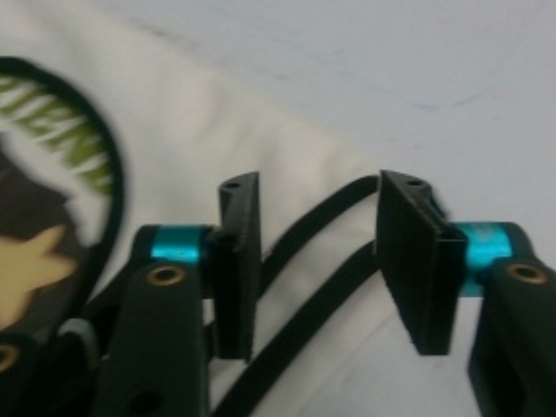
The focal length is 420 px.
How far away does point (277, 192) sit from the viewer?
0.176m

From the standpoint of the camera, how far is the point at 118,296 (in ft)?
0.238

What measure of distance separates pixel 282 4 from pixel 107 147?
5.77 inches

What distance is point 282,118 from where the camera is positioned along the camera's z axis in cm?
20.1

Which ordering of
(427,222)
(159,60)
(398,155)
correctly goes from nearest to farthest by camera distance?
(427,222)
(398,155)
(159,60)

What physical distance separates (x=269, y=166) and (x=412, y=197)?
0.100 m

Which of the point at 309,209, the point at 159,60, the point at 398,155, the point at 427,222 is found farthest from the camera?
the point at 159,60

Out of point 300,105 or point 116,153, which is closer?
point 116,153

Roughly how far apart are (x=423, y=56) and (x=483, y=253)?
0.610 feet

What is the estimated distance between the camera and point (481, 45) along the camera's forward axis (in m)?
0.242

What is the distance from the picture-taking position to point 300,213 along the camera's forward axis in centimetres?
17.0

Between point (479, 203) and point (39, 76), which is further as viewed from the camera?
point (39, 76)

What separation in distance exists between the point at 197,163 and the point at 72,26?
13.1 centimetres

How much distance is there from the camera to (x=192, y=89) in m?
0.210

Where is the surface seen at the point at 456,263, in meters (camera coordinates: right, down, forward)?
(0.033, 0.010, 0.078)

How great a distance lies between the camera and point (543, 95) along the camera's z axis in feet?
0.721

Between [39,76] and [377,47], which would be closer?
[39,76]

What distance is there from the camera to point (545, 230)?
172mm

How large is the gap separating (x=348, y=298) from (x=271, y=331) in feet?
0.100

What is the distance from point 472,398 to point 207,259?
0.107 meters

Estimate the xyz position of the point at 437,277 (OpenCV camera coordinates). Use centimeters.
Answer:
(3.0, 1.3, 7.9)

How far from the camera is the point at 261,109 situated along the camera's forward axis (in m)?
0.205

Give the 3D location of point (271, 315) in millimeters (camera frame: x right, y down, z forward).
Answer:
(-2, 37, 145)
